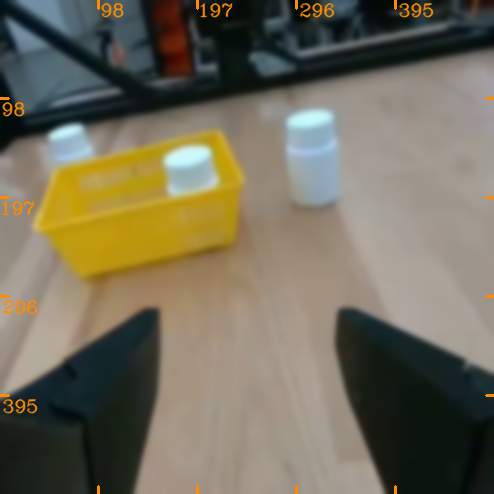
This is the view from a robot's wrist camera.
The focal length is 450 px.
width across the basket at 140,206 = 5.9 inches
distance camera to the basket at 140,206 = 12.1 inches
